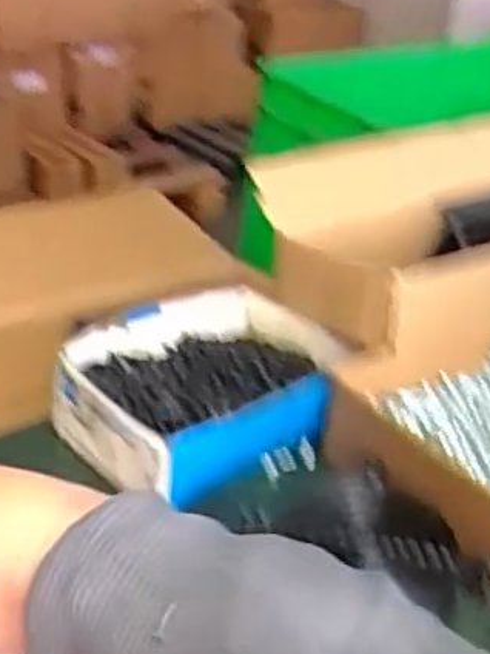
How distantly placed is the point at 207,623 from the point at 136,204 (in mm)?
895

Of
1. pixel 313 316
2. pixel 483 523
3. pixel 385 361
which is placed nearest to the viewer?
pixel 483 523

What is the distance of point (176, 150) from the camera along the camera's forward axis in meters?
2.77

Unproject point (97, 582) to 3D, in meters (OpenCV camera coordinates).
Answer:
(-0.036, 0.062, 0.222)

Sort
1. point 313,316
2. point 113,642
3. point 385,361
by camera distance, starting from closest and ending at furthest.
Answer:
point 113,642, point 385,361, point 313,316

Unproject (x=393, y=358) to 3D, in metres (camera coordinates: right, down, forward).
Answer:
(0.086, 0.019, 0.545)

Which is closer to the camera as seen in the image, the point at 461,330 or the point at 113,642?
the point at 113,642

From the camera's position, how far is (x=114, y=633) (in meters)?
0.21

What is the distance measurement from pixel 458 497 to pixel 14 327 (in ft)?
1.87

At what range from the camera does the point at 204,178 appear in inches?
110.62

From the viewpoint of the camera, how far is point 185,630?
0.21m

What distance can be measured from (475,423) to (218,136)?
2388 mm

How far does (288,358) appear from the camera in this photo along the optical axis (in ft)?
1.94

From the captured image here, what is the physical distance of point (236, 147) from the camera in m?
2.80

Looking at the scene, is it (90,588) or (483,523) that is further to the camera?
(483,523)

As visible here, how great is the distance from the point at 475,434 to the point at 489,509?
0.11 m

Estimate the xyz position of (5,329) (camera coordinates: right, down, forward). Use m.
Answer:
(-0.233, 0.003, 0.912)

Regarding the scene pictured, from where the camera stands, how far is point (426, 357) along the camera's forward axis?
557 mm

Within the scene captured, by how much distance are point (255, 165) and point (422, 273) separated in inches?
5.47

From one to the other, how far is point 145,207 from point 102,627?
2.885 ft

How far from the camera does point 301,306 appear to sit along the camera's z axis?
2.006ft

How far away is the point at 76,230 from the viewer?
3.372 ft

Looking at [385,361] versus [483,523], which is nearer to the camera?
[483,523]
